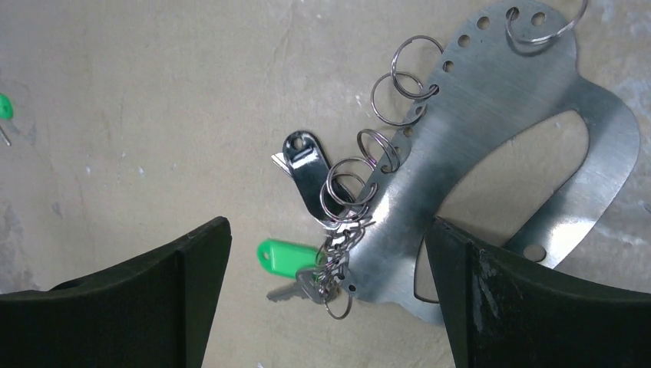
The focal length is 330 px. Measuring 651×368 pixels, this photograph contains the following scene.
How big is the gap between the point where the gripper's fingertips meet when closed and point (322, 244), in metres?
0.036

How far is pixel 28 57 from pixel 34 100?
0.035 m

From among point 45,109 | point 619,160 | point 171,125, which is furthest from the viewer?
point 45,109

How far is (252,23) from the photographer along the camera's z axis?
168mm

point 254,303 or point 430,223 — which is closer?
point 430,223

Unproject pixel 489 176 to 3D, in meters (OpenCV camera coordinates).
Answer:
(0.064, -0.005, 0.136)

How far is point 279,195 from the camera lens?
0.188m

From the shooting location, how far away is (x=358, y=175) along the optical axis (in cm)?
16.2

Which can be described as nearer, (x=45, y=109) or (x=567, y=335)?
(x=567, y=335)

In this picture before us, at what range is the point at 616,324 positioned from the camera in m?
0.051

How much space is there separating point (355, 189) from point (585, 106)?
0.096 metres

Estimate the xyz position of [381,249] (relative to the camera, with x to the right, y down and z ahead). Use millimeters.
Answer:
(24, 29, 163)

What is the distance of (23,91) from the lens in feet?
0.948

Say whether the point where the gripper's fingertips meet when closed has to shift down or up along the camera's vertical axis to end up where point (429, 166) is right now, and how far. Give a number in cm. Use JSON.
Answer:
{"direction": "up", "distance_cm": 2.5}

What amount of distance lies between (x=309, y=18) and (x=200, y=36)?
0.232 ft

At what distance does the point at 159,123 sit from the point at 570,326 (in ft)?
0.768

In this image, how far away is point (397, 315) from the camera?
17.3 centimetres

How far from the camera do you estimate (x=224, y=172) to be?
20.3 cm

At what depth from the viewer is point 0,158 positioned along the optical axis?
0.346 m

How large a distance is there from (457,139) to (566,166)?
40 mm

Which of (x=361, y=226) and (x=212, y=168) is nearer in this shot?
(x=361, y=226)

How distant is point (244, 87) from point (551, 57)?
0.140 metres

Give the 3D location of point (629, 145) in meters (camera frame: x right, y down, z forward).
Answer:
(0.102, -0.015, 0.113)

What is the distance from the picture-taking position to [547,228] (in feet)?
0.429

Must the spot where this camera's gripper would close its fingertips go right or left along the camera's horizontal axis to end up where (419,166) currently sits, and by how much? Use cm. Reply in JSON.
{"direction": "right", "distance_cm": 4.0}

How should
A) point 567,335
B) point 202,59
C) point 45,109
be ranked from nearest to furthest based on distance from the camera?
point 567,335, point 202,59, point 45,109

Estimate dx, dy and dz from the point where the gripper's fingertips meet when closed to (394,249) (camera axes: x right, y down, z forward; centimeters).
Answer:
(3.2, 1.4, 1.1)
